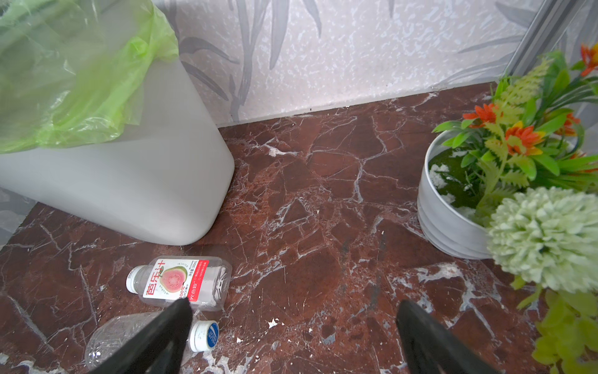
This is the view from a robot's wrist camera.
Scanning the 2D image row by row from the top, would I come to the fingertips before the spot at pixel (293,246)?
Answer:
no
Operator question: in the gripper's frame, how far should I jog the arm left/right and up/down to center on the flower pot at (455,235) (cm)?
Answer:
right by 16.7 centimeters / down by 4.7 centimeters
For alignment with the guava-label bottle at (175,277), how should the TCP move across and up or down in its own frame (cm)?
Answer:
left by 16.2 centimeters / down by 15.3 centimeters
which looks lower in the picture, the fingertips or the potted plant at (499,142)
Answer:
the fingertips
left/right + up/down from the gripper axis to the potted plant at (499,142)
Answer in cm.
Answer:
right by 16.5 centimeters / up by 4.4 centimeters
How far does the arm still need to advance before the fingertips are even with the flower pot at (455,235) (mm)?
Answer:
105 millimeters
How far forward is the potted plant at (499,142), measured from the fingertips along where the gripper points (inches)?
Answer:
3.9 inches
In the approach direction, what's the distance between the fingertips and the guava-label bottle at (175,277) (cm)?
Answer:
15.5 centimeters
